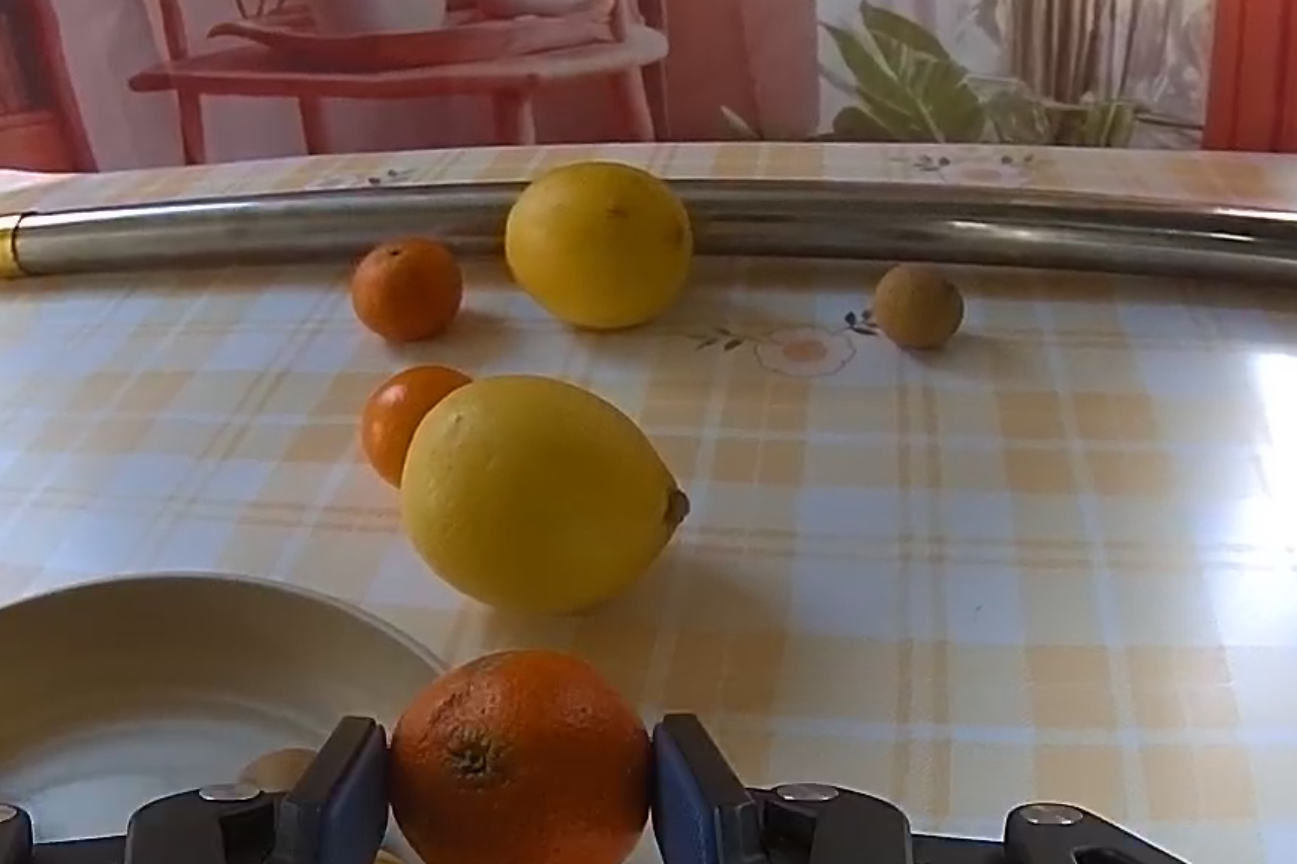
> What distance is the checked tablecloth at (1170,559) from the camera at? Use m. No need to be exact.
0.25 metres
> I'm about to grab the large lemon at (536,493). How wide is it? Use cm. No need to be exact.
6 centimetres
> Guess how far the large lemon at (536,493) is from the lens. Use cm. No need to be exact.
24 centimetres
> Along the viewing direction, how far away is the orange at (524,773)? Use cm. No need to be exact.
13 centimetres
